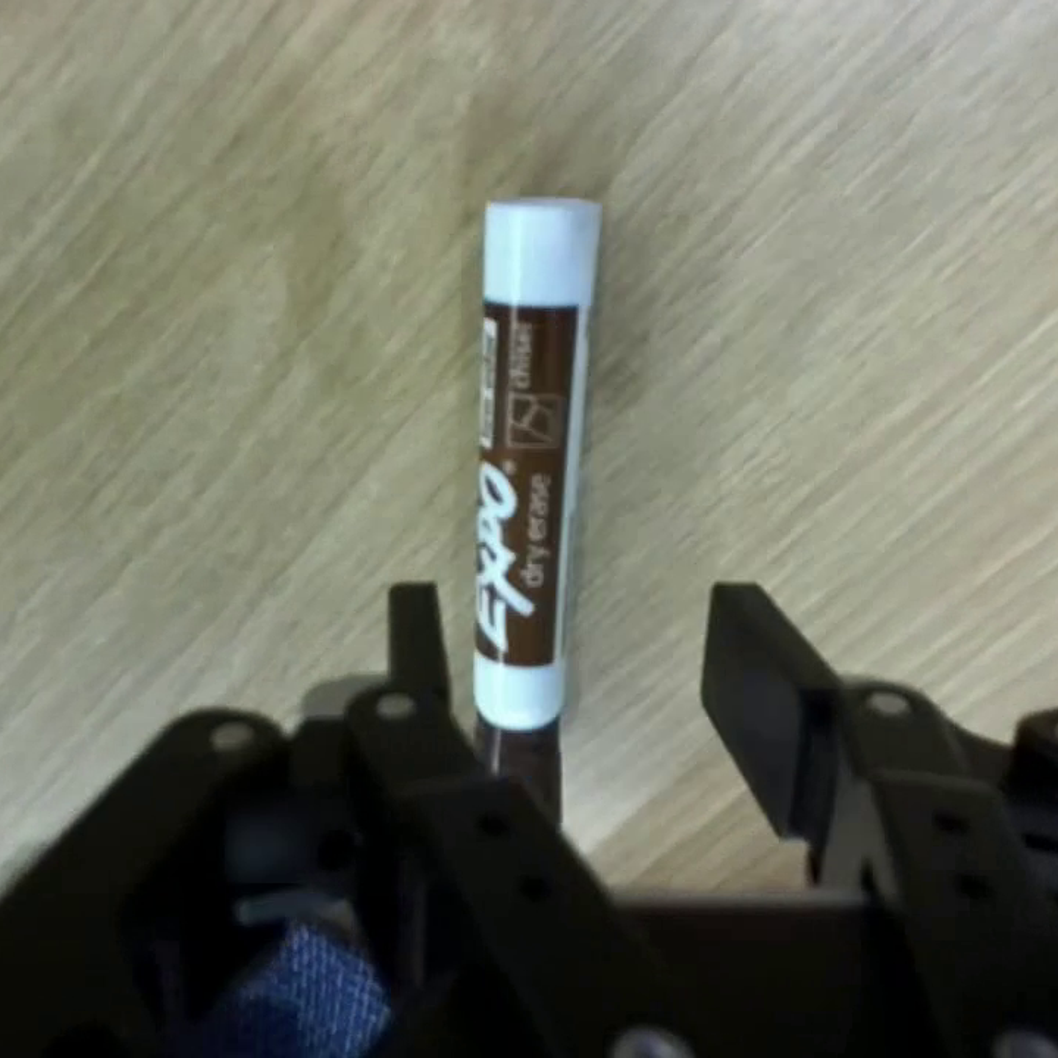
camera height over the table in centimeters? 18.9cm
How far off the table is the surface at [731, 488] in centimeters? 0.0cm
